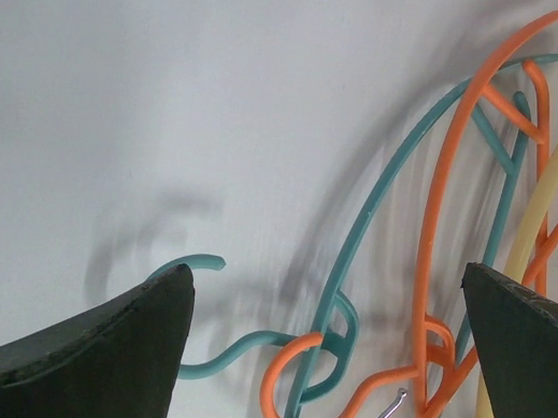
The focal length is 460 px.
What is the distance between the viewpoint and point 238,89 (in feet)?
0.75

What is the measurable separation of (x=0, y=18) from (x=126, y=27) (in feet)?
0.16

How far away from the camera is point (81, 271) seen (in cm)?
22.4

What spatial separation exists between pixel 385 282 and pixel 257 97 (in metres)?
0.12

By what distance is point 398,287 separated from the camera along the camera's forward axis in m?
0.26

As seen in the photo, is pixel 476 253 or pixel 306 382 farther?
pixel 476 253

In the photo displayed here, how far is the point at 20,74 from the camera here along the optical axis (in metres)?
0.21

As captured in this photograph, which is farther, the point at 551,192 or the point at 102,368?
the point at 551,192

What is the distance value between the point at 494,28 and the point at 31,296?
27.7 centimetres

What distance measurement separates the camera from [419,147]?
0.25 m

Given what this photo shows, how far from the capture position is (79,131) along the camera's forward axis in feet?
0.71

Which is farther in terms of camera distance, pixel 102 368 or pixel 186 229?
pixel 186 229

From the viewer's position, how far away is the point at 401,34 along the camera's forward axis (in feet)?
0.80

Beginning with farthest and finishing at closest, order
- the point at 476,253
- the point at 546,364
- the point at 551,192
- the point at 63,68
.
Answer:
1. the point at 476,253
2. the point at 551,192
3. the point at 63,68
4. the point at 546,364

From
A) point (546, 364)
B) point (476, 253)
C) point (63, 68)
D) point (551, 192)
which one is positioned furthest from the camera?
point (476, 253)

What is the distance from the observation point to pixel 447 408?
282 millimetres

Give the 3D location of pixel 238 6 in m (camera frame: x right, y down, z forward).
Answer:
(-0.019, -0.096, 0.225)

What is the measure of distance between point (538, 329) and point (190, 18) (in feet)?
0.65

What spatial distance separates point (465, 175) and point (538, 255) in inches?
2.56

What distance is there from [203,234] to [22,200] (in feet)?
0.26

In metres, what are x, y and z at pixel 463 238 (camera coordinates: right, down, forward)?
(0.112, 0.018, 0.268)

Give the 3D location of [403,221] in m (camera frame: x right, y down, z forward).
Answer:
(0.071, 0.007, 0.257)

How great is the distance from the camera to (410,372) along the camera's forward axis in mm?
246
